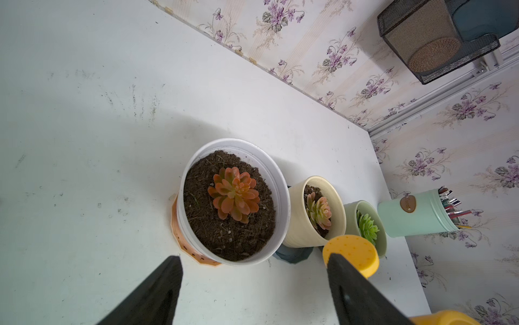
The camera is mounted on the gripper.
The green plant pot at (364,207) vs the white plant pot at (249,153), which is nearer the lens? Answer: Pretty sure it's the white plant pot.
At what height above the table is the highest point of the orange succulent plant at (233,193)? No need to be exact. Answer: Its top is 5 inches up.
